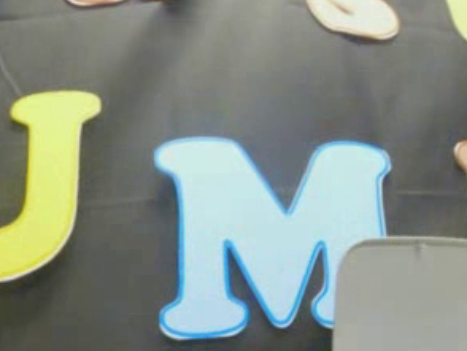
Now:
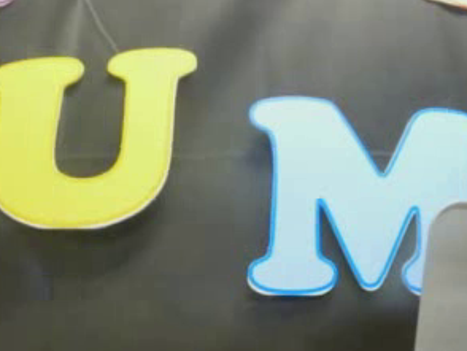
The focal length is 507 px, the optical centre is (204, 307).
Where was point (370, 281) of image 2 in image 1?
[282, 319]
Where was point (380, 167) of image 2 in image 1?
[285, 204]
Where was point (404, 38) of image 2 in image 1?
[307, 71]
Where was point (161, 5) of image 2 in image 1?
[65, 45]
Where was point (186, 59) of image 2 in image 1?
[90, 102]
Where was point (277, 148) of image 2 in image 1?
[182, 191]
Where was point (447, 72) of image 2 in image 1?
[349, 103]
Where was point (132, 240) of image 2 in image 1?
[42, 291]
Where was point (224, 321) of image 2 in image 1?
out of view
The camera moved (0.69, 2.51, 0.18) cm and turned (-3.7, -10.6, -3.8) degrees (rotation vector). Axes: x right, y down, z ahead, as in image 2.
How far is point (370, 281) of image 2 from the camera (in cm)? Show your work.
In image 1: (282, 319)
Lens distortion: too large to triangulate
Depth ≈ 72.1 cm
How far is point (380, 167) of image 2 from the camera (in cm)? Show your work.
In image 1: (285, 204)
Lens distortion: too large to triangulate
Depth ≈ 72.3 cm
